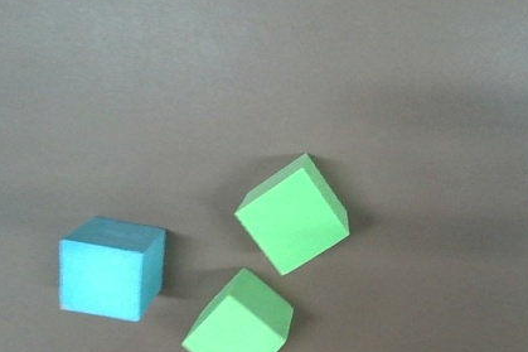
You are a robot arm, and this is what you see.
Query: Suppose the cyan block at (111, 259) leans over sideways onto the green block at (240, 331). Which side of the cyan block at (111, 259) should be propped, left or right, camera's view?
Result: right
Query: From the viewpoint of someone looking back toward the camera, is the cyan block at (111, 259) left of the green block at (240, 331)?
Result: no
